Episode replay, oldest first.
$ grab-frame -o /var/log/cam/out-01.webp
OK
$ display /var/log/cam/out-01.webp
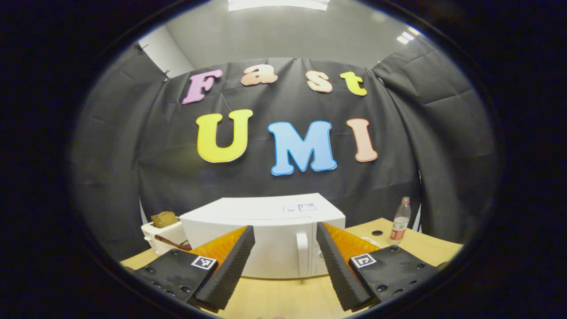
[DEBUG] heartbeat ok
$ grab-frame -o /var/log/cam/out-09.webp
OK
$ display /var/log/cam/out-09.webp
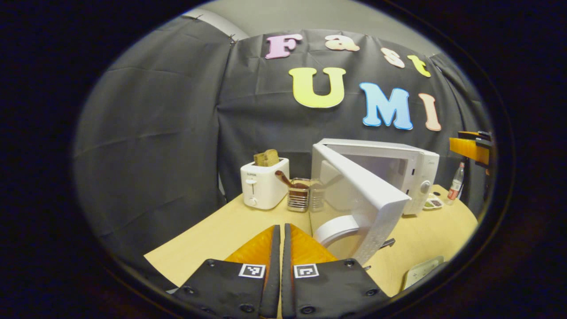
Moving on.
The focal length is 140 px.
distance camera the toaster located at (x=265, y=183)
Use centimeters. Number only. 48.1
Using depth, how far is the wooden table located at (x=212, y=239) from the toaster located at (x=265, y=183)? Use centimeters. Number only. 27.8
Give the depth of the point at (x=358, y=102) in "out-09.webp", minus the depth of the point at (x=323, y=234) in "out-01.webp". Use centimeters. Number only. 56.3
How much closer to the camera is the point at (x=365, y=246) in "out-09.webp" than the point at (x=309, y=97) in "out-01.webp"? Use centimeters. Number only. 74.1
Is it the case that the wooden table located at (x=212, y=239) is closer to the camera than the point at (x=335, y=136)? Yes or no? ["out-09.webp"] yes
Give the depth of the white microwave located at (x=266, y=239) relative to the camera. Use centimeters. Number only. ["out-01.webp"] 27.7
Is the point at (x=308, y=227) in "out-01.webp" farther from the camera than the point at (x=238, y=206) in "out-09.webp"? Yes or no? no
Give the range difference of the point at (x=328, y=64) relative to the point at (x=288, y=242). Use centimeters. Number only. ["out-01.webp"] 66.6
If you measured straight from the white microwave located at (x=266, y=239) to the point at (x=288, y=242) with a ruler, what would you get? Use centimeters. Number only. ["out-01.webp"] 5.2
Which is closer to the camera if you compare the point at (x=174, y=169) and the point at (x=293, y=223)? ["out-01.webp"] point at (x=293, y=223)
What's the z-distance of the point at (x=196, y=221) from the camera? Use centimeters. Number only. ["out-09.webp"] 68.0
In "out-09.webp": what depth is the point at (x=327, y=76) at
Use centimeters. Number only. 69.7
